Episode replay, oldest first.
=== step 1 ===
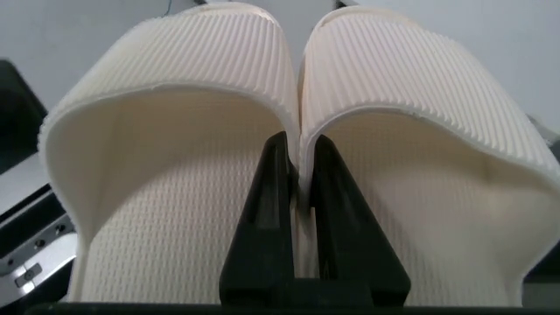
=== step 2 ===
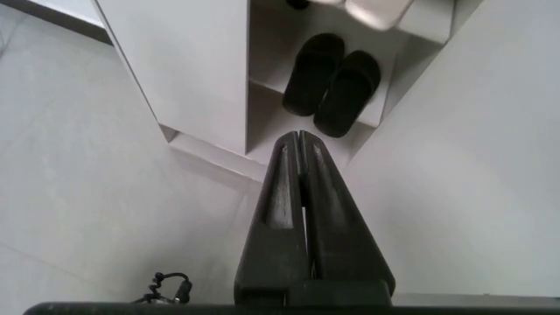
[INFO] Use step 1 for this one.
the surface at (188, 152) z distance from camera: 15.2 centimeters
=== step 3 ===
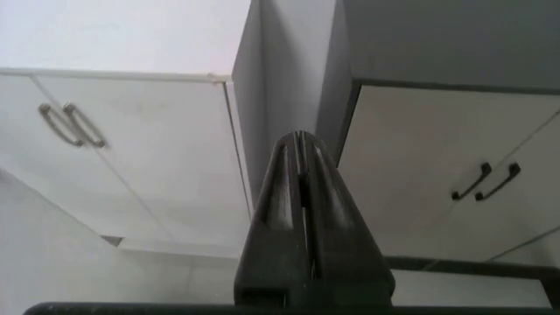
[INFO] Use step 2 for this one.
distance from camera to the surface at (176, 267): 85.7 centimeters
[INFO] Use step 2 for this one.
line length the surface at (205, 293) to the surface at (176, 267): 11.8 centimeters
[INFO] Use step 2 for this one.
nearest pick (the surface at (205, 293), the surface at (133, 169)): the surface at (205, 293)
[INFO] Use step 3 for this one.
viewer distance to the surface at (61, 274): 110.2 centimeters
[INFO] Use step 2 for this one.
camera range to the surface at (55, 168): 97.2 centimeters
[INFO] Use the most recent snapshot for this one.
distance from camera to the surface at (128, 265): 110.9 centimeters
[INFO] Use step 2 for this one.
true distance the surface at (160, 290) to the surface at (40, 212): 47.9 centimeters
